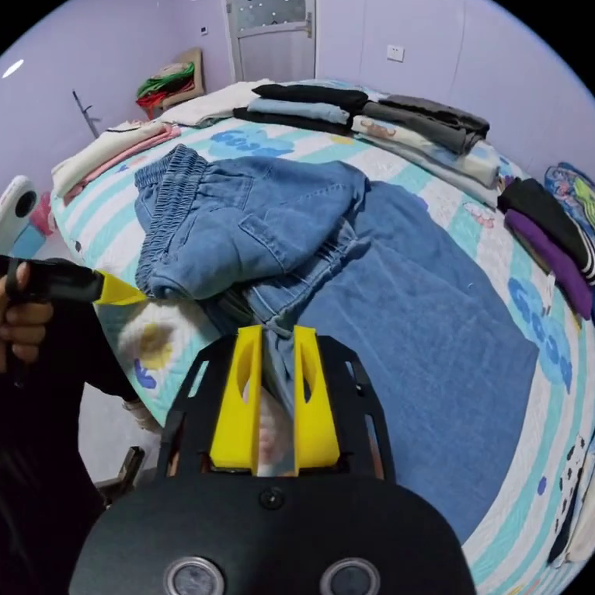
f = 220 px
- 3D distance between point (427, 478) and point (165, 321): 252 mm
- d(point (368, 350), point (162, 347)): 169 mm
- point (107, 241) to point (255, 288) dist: 246 mm
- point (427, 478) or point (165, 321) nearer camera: point (427, 478)
